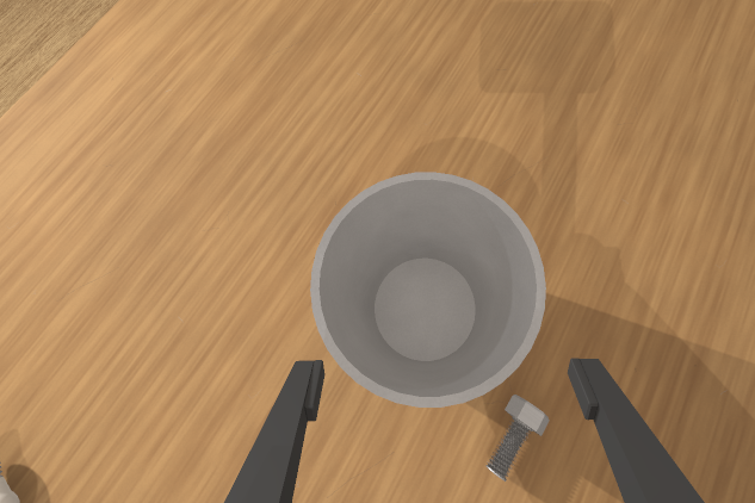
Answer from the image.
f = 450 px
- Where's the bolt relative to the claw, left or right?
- The lateral correction needed for the bolt is to the right.
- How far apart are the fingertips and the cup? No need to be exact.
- From the fingertips, the distance to the cup comes to 0.10 m.
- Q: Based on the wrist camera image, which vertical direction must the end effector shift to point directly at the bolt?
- In the wrist camera frame, the gripper points at the bolt by going down.
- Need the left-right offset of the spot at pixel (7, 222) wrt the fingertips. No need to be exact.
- For the fingers to line up with the spot at pixel (7, 222), the hand should shift 0.23 m to the left.
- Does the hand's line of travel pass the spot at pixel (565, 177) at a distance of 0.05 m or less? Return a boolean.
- False
